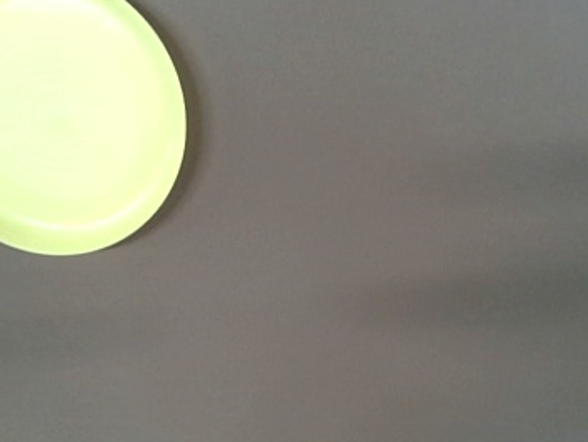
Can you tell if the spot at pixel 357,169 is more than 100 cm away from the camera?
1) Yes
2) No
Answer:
2
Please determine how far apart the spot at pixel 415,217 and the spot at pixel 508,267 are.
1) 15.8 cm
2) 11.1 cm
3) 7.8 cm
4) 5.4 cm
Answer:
3
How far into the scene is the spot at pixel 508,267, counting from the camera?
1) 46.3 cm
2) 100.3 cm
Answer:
1
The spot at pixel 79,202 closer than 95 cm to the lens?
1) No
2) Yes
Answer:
2
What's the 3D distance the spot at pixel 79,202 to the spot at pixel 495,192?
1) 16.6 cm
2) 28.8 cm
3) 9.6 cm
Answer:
2
